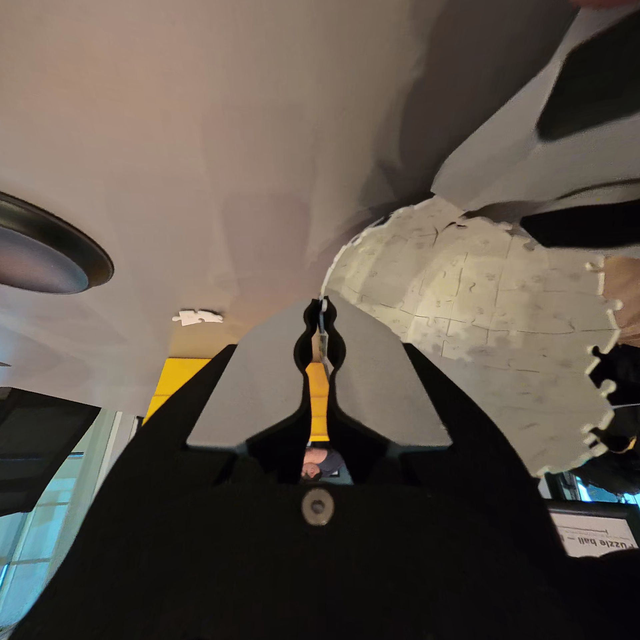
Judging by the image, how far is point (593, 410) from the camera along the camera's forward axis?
116mm

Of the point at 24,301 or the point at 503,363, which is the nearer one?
the point at 503,363

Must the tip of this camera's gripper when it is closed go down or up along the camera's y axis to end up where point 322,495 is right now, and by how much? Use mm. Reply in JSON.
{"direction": "down", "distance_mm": 44}

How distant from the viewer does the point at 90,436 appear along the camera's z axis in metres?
3.928

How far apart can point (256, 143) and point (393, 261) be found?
0.099m

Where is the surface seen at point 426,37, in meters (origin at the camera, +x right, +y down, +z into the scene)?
(0.033, -0.086, 0.082)

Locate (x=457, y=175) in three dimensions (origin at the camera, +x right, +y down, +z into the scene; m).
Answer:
(0.042, -0.045, 0.083)

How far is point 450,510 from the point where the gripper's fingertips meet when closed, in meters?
0.107

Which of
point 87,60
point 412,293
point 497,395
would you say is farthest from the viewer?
point 412,293

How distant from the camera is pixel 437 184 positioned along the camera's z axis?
0.101m

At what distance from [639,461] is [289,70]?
1.649m

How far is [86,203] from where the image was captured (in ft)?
0.440

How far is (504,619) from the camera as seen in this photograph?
0.123 feet

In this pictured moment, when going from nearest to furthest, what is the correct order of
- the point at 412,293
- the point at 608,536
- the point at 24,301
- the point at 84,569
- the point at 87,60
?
the point at 84,569 < the point at 87,60 < the point at 412,293 < the point at 24,301 < the point at 608,536

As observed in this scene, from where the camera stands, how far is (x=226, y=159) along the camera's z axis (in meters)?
0.116

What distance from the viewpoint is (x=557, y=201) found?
4.07 inches

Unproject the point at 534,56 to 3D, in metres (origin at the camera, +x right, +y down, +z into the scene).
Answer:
(0.069, -0.085, 0.087)

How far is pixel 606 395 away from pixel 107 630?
0.563 feet

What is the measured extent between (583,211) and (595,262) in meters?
0.039

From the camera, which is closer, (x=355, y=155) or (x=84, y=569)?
(x=84, y=569)

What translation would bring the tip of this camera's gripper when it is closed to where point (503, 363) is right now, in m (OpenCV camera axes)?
(0.109, 0.036, 0.018)

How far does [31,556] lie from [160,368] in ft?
18.718

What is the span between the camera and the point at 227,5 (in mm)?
75

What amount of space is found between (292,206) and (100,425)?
17.423ft

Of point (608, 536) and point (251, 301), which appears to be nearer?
point (251, 301)

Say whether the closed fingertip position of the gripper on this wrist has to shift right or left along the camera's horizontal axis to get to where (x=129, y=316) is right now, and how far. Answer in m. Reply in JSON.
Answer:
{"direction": "left", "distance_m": 0.177}

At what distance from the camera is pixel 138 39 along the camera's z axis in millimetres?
81
